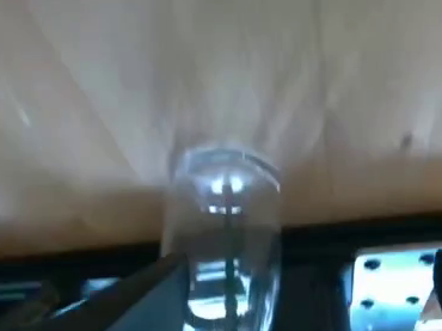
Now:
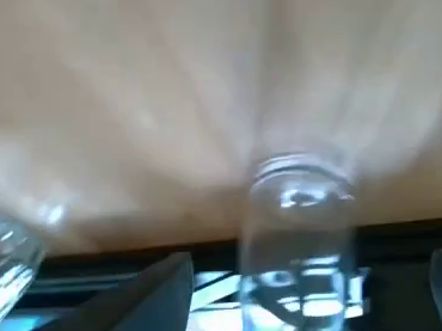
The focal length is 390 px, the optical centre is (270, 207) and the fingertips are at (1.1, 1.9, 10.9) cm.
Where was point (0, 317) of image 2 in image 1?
out of view
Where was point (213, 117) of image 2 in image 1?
[101, 116]
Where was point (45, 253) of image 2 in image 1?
out of view
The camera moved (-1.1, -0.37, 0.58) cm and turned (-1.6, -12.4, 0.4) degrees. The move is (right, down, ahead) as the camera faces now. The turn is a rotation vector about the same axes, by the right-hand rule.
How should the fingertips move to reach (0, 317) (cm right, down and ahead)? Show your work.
In image 1: out of view, so can't triangulate
Depth ~ 24.9 cm
Right of the camera ~ -17.5 cm
Down from the camera ~ 7.1 cm
Offset = (right, down, depth) - fingertips = (-17.5, 7.1, 24.9) - (1.1, 1.9, 10.9) = (-18.6, 5.2, 14.0) cm
Would the fingertips close on that exact spot? no
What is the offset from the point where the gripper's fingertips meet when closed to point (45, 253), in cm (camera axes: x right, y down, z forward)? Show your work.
In image 1: out of view, so can't triangulate
Depth ~ 29.4 cm
Right of the camera = (x - centre x) * depth / focal length = (45 - 270) * 29.4 / 390 = -17.0 cm
Down from the camera = (y - centre y) * depth / focal length = (253 - 207) * 29.4 / 390 = 3.5 cm
Offset = (right, down, depth) - fingertips = (-17.0, 3.5, 29.4) - (1.1, 1.9, 10.9) = (-18.1, 1.6, 18.5) cm
Would the fingertips close on that exact spot? no
